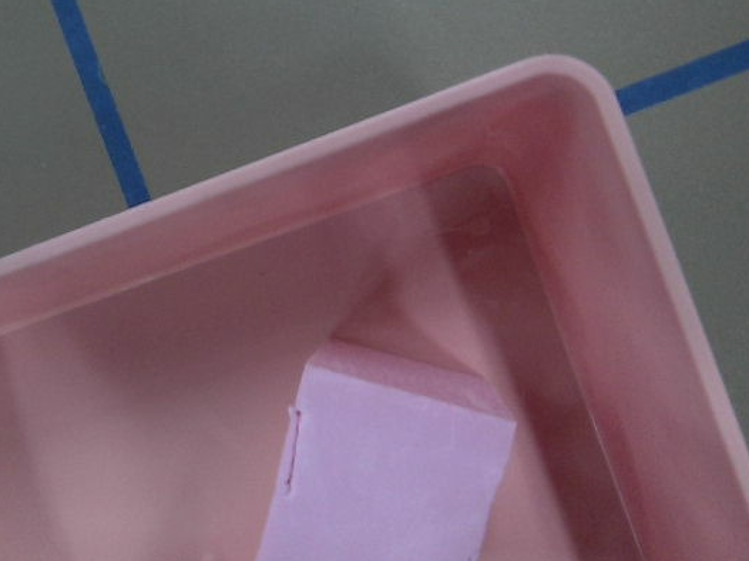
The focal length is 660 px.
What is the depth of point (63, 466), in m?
0.263
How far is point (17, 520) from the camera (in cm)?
26.5
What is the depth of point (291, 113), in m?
0.255
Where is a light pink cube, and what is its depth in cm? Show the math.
Position in the image: (400, 442)
Edge pixels: (284, 450), (492, 498)
Apparent size = sqrt((492 - 284)^2 + (498 - 450)^2) = 213 px
Actual size ≈ 5.6 cm
Depth = focal length * actual size / apparent size = 660 * 5.6 / 213 = 17.4 cm
